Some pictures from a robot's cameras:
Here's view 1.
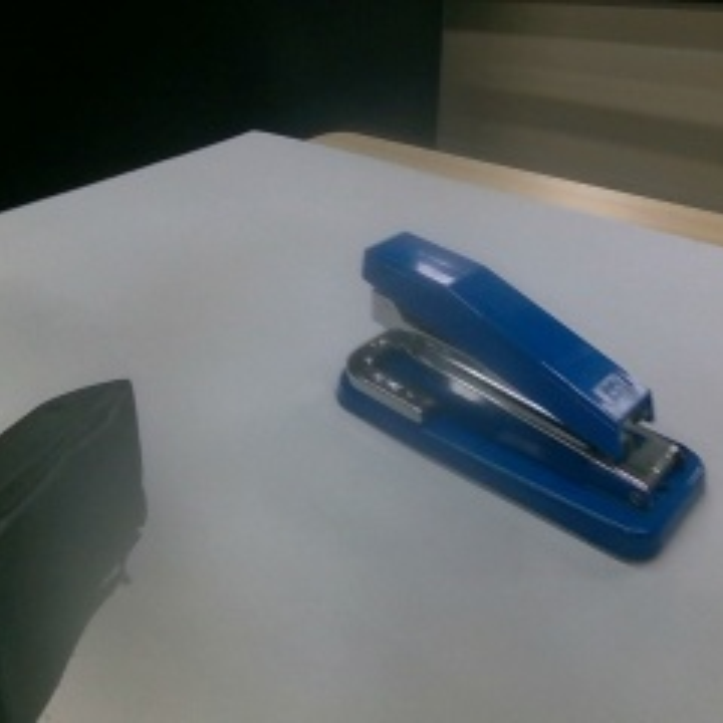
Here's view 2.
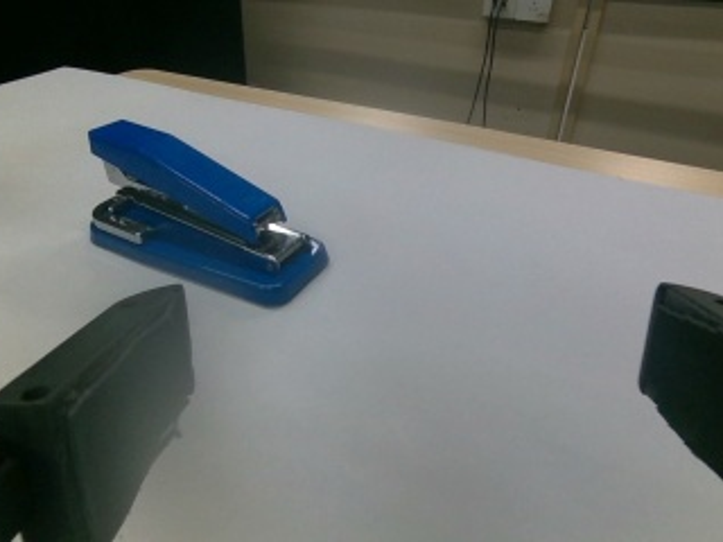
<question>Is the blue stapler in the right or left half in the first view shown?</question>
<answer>right</answer>
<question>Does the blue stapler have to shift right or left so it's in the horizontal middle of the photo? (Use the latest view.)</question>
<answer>right</answer>
